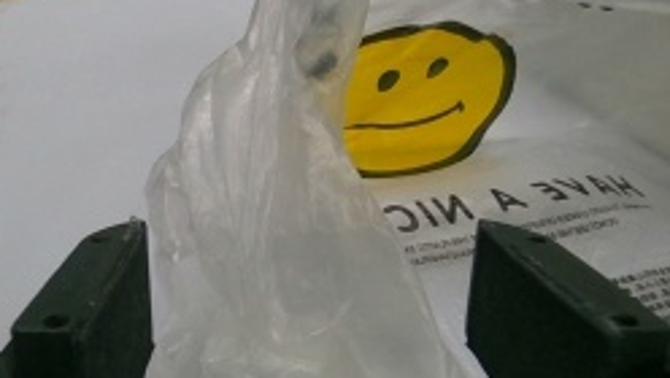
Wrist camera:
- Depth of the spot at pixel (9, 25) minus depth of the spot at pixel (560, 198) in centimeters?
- 6.4 cm
